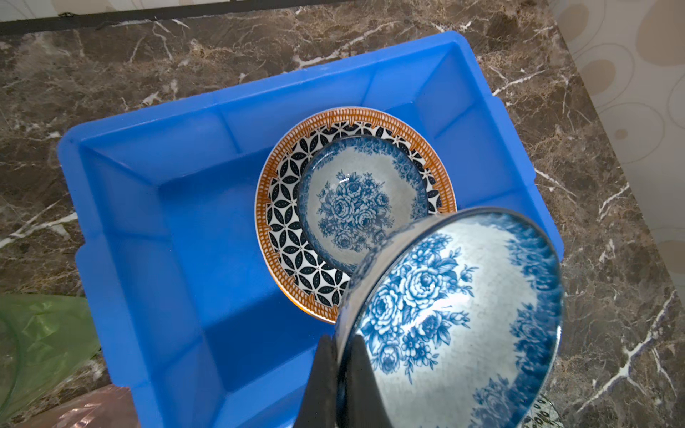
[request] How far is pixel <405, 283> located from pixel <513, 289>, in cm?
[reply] 5.6 cm
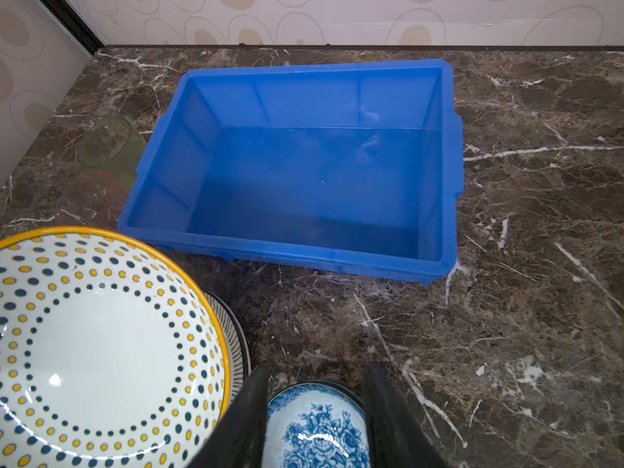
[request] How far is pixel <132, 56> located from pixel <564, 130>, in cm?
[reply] 82.5 cm
